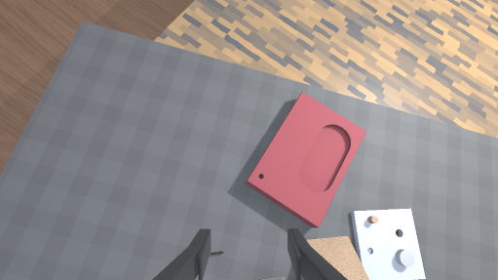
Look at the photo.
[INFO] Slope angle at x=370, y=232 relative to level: 0 deg
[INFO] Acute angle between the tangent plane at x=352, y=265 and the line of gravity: 50 deg
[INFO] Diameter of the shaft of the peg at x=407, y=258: 17 mm
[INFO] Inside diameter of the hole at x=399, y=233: 9 mm
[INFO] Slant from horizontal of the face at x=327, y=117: 0 deg
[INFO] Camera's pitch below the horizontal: 73 deg
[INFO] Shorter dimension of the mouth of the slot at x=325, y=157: 41 mm
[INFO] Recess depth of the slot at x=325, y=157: 8 mm
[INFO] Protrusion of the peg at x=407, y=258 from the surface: 10 mm
